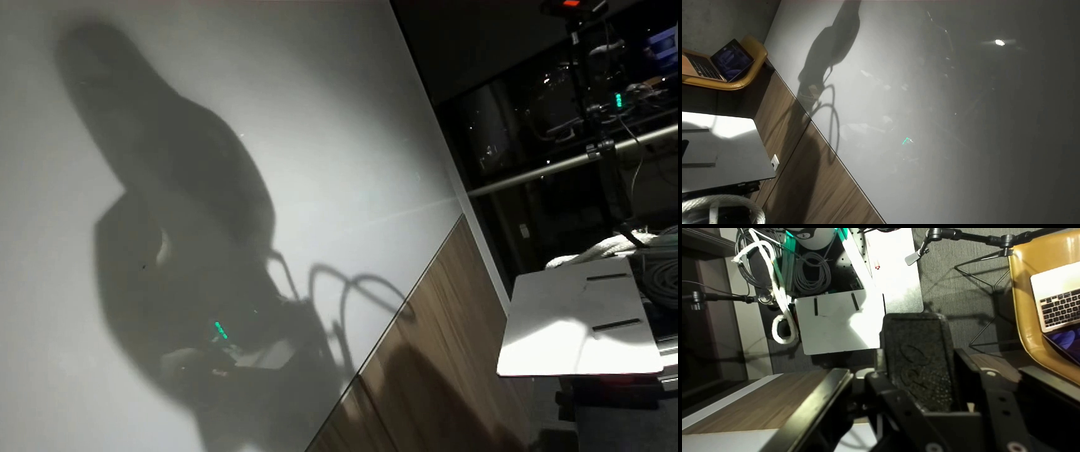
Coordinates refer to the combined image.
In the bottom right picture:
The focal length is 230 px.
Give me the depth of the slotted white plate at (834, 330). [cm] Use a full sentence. In camera coordinates, the slotted white plate at (834, 330) has a depth of 77.7 cm.
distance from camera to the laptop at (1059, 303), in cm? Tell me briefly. The laptop at (1059, 303) sits 80.6 cm from the camera.
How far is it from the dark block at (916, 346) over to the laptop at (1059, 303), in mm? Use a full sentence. The segment joining the dark block at (916, 346) and the laptop at (1059, 303) has a length of 896 mm.
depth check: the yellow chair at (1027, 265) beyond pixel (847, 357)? No
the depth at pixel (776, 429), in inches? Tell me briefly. Pixel (776, 429) lies at roughly 33.5 in from the camera.
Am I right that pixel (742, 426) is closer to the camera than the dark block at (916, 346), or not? No
